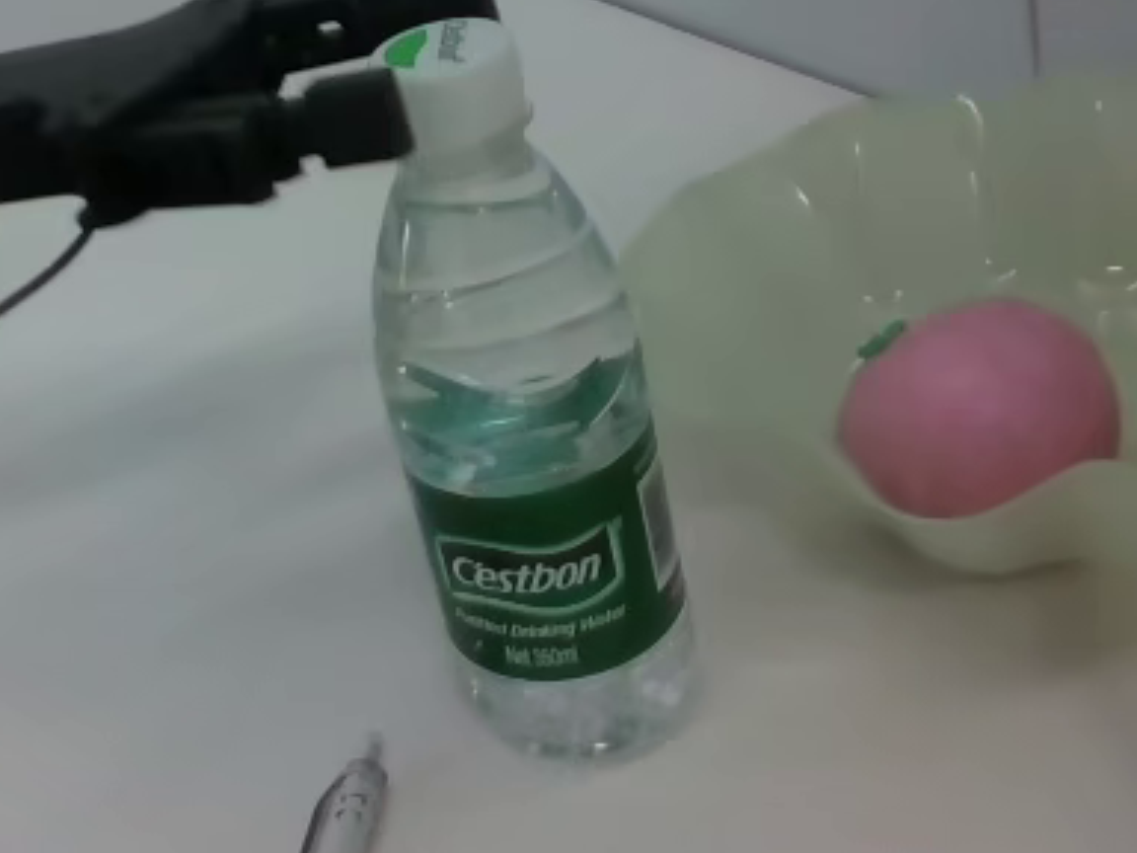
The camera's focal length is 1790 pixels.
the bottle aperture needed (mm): 58
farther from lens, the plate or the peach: plate
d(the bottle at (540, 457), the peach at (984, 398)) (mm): 119
